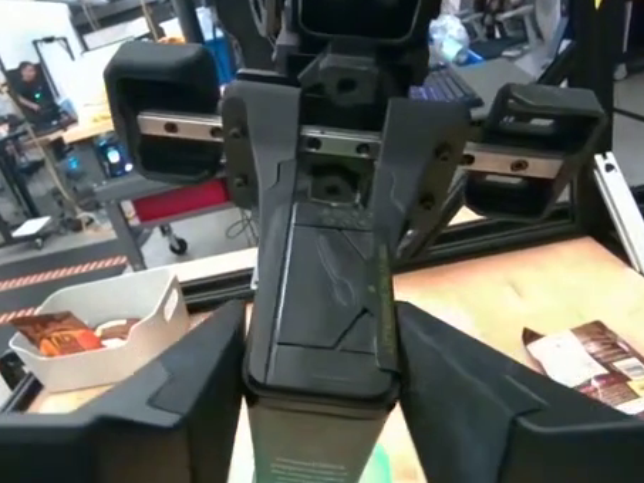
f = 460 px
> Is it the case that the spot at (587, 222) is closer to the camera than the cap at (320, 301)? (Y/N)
N
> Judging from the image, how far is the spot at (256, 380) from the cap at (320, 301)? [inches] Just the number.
0.8
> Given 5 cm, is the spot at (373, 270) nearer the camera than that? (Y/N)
N
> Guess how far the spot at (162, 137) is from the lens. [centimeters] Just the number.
20.1
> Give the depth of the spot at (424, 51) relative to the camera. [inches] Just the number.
7.3
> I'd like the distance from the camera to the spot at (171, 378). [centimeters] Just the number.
6.7
